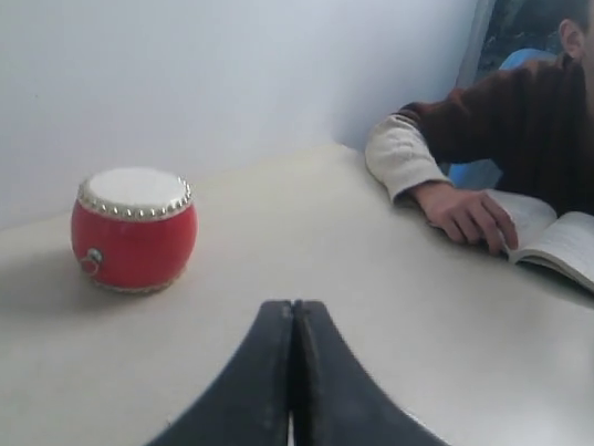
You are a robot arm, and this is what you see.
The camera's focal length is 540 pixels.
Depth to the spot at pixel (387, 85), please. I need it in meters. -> 1.214
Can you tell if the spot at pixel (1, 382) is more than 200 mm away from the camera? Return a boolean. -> true
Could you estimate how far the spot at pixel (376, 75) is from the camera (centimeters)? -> 116.1
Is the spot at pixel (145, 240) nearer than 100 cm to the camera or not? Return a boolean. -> true
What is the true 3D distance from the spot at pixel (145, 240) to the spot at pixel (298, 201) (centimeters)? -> 35.5
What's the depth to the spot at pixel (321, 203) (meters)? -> 0.883
